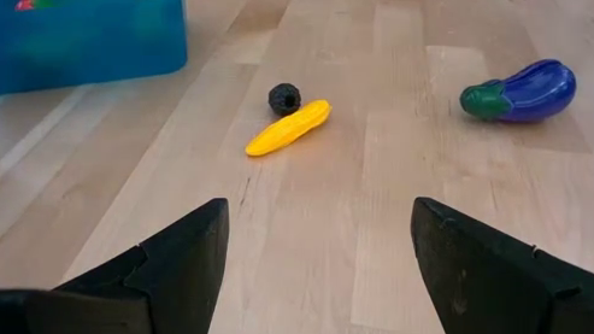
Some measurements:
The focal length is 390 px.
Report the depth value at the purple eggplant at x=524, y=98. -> 9.6in
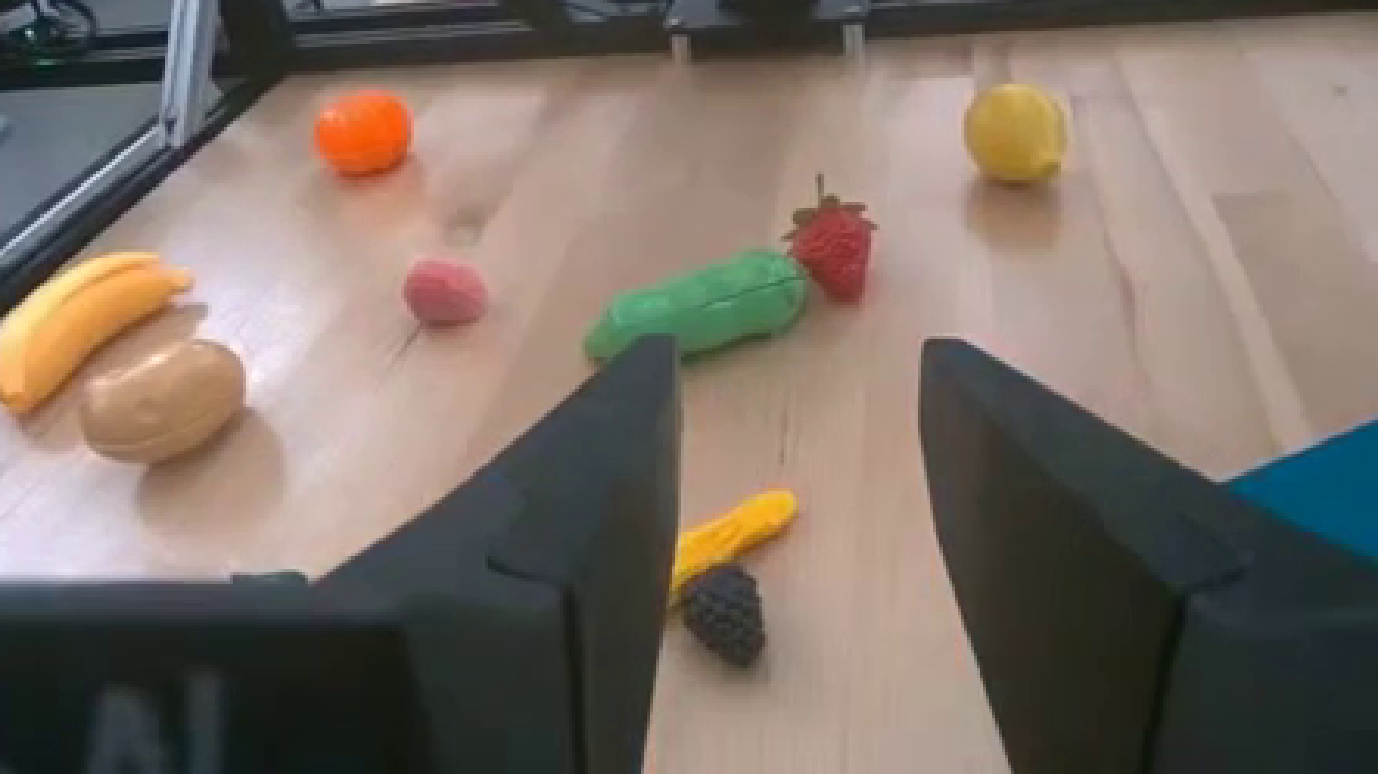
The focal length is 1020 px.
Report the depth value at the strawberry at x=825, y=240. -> 16.2in
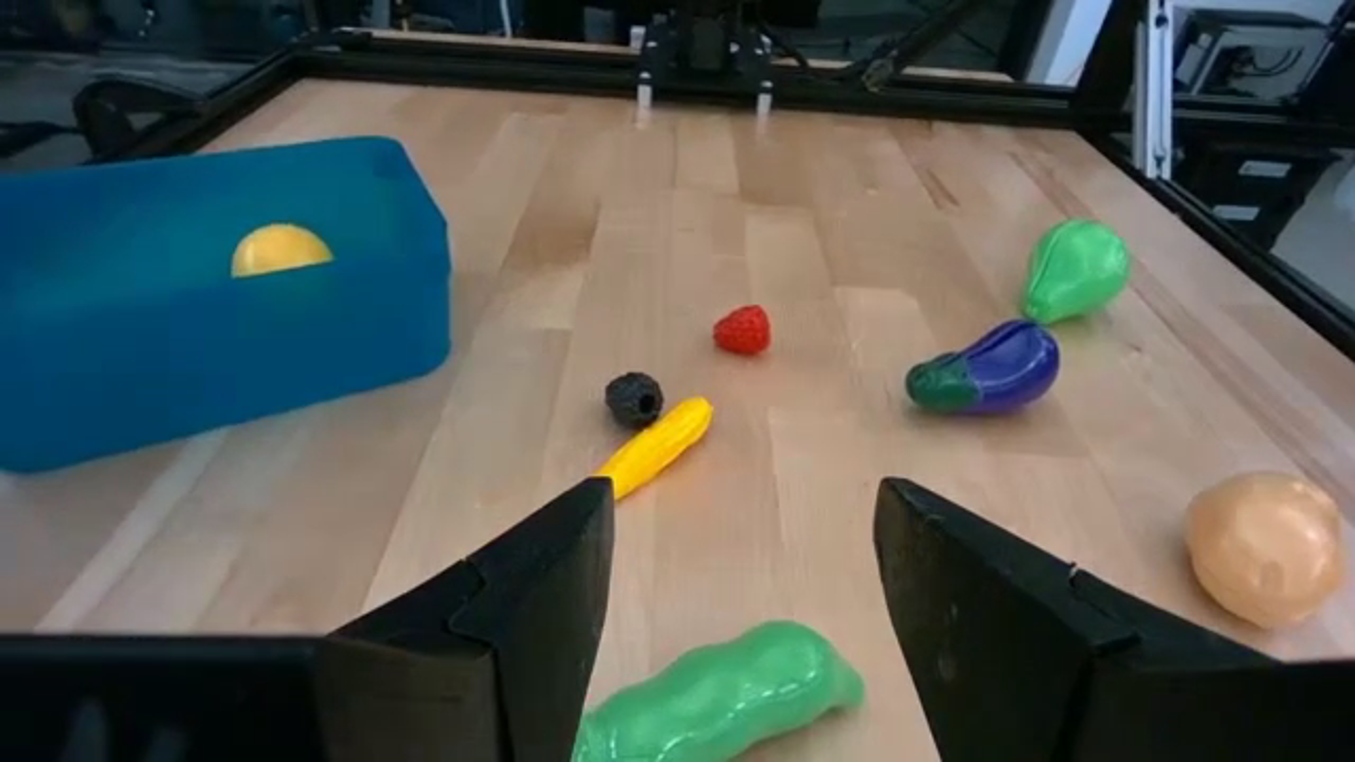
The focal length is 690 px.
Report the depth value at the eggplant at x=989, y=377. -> 11.5in
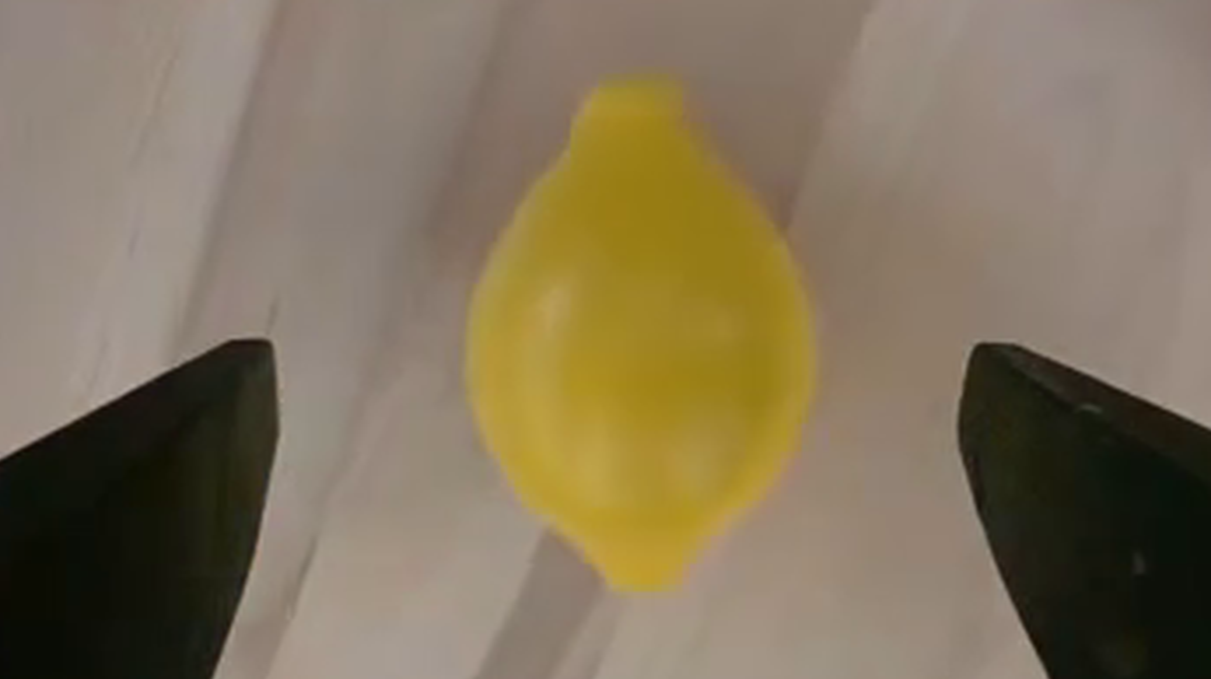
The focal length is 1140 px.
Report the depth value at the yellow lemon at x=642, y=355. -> 4.9in
